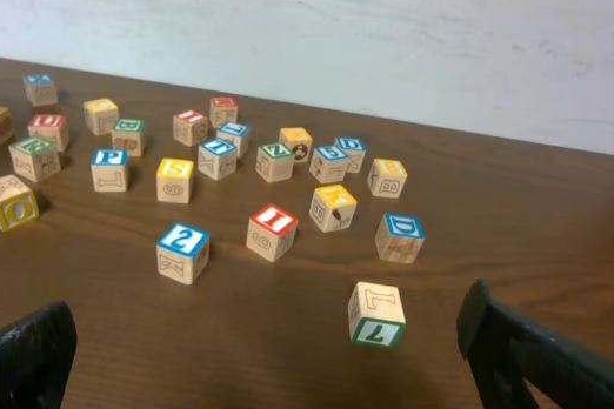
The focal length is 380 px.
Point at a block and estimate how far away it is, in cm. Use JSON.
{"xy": [273, 222], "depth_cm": 30.9}
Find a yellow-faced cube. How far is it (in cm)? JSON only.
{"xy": [6, 196], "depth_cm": 29.4}
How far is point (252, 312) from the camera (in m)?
0.27
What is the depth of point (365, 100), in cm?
58.2
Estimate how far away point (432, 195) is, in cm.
43.3
